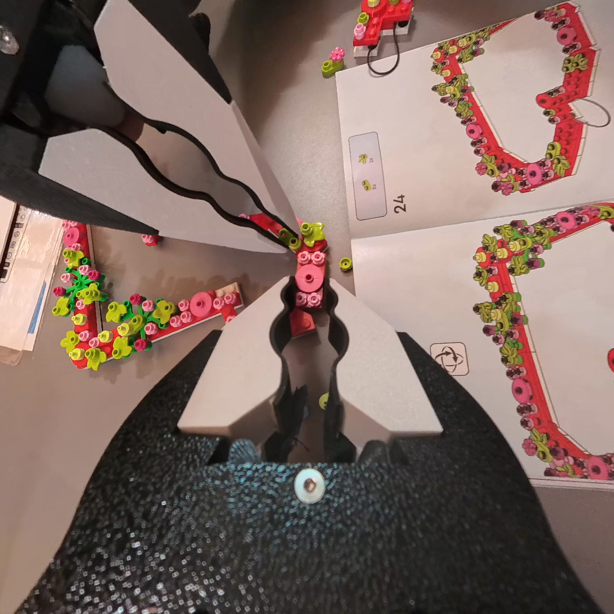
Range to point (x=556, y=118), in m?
0.135 m.
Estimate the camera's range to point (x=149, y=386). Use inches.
6.8 in.
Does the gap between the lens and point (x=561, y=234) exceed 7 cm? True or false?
True.
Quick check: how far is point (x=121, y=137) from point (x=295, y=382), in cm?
13.4 cm.
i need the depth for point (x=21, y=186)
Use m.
0.092 m.
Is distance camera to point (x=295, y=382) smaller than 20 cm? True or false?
True.
